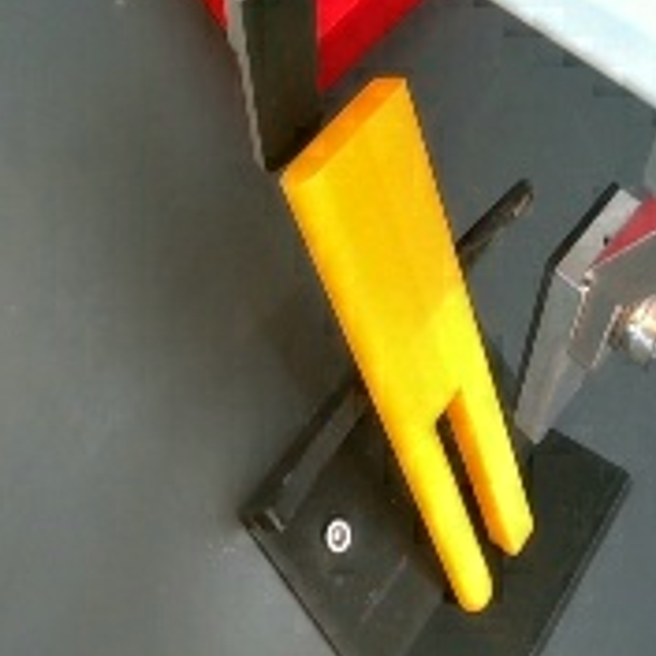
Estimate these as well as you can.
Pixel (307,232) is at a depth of 15 centimetres.
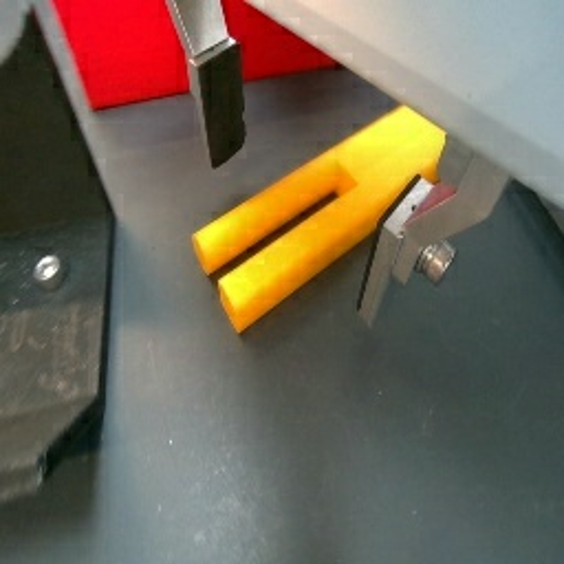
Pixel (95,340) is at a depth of 14 centimetres.
